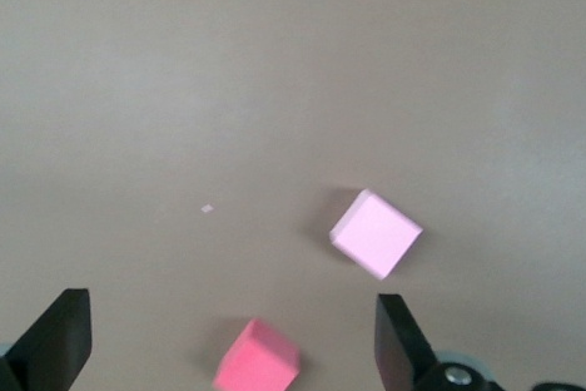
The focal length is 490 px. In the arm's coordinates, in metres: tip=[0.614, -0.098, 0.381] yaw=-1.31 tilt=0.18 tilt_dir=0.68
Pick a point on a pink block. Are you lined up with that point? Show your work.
Pink block: pixel (258, 366)
Where the gripper would land: (282, 217)
Offset right in the picture ≈ -0.024 m
Offset up in the picture ≈ -0.142 m
Picture right, in the arm's axes = (cos(yaw), sin(yaw)) = (cos(-1.31), sin(-1.31)) = (0.258, -0.966)
Picture up, in the arm's axes = (-sin(yaw), cos(yaw)) = (0.966, 0.258)
Move = offset right * picture right + offset up * picture up = -0.024 * (0.258, -0.966) + (-0.142) * (0.966, 0.258) = (-0.143, -0.013) m
Goal = tip + move = (0.614, -0.098) + (-0.143, -0.013) = (0.471, -0.111) m
Distance to move = sqrt((-0.143)^2 + (-0.013)^2) = 0.144 m
Lined up (within 0.02 m)? 0.144 >= 0.02, so no
